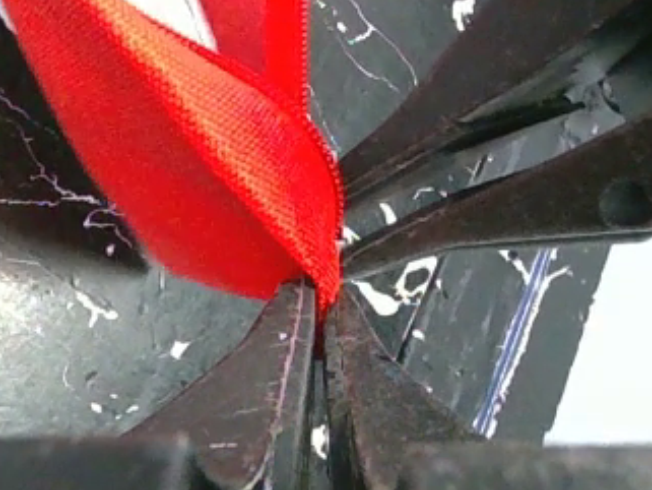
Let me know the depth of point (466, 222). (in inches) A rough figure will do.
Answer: Its depth is about 6 inches.
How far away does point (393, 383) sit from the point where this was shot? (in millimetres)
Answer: Approximately 97 millimetres.
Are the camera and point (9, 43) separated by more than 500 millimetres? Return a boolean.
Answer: false
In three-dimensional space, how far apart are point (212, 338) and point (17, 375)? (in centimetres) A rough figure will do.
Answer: Around 7 centimetres.
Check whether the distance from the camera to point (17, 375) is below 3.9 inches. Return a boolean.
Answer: false
